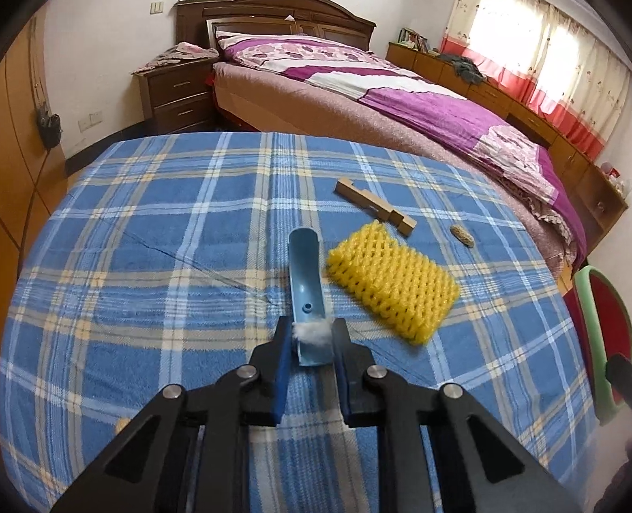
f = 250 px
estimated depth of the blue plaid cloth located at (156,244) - 14.7 cm.
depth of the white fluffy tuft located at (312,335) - 11.6 cm.
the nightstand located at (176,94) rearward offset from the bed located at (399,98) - 33.0 cm.
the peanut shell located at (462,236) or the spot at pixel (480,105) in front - The peanut shell located at (462,236).
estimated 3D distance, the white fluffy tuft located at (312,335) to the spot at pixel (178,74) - 155.2 cm.
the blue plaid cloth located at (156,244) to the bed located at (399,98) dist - 88.1 cm.
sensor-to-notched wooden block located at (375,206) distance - 19.7 cm.
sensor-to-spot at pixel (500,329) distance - 14.9 cm.
